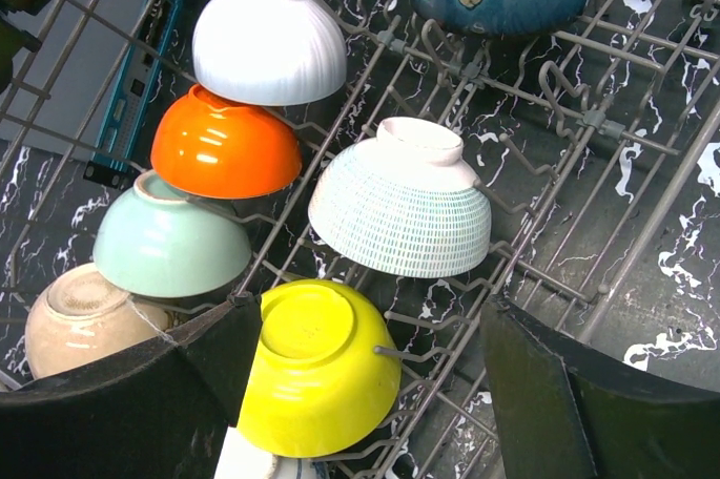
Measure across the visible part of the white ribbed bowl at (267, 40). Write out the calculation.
Actual size ~ 10.9 cm
Edges: (192, 49), (345, 49)
Size in pixels = 345 - 192 = 153 px
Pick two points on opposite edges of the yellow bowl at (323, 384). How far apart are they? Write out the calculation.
Actual size ~ 9.8 cm
Edges: (308, 457), (341, 285)
Size in pixels = sqrt((341 - 308)**2 + (457 - 285)**2) = 175 px
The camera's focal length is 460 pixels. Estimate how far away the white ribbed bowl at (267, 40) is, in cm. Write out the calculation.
Distance from the camera = focal length * actual size / size in pixels = 460 * 10.9 / 153 = 32.8 cm
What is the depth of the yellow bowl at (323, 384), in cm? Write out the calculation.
Distance from the camera = focal length * actual size / size in pixels = 460 * 9.8 / 175 = 25.8 cm
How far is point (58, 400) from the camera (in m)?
0.060
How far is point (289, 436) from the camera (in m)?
0.243
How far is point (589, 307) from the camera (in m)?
0.330
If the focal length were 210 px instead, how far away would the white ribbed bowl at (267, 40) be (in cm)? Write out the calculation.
Distance from the camera = focal length * actual size / size in pixels = 210 * 10.9 / 153 = 15.0 cm
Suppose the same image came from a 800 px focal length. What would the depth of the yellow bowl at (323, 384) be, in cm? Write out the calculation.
Distance from the camera = focal length * actual size / size in pixels = 800 * 9.8 / 175 = 44.8 cm
